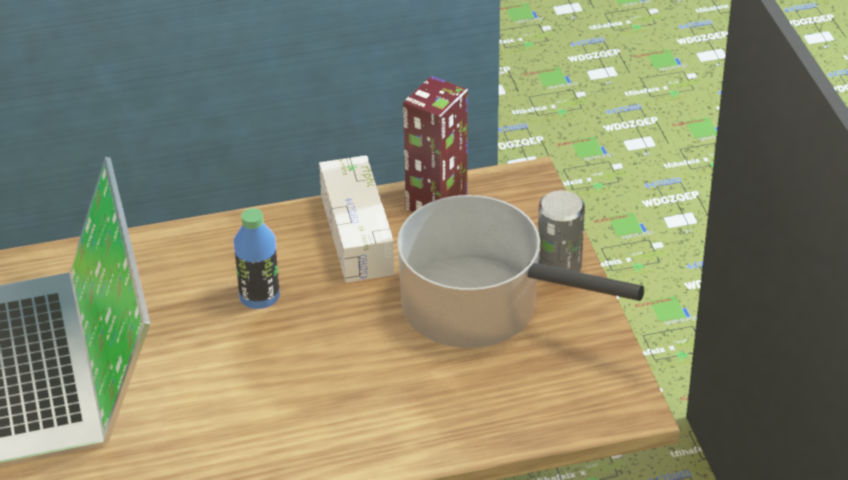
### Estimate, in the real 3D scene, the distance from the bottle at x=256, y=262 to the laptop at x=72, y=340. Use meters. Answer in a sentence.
The vector from the bottle at x=256, y=262 to the laptop at x=72, y=340 has a length of 0.3 m.

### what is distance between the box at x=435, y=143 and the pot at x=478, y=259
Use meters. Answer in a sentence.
The vector from the box at x=435, y=143 to the pot at x=478, y=259 has a length of 0.2 m.

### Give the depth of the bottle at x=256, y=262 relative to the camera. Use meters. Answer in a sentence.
The depth of the bottle at x=256, y=262 is 2.8 m.

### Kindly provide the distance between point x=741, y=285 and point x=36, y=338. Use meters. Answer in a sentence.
A straight line from point x=741, y=285 to point x=36, y=338 would be 1.1 m long.

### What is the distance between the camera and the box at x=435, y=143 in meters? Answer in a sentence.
The box at x=435, y=143 sits 2.9 m from the camera.

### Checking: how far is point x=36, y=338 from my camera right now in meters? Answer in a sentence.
The distance between the lens and point x=36, y=338 is 2.8 m.

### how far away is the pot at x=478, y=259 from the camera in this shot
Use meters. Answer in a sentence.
The pot at x=478, y=259 is at a depth of 2.9 m.

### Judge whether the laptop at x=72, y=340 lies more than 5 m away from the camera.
no

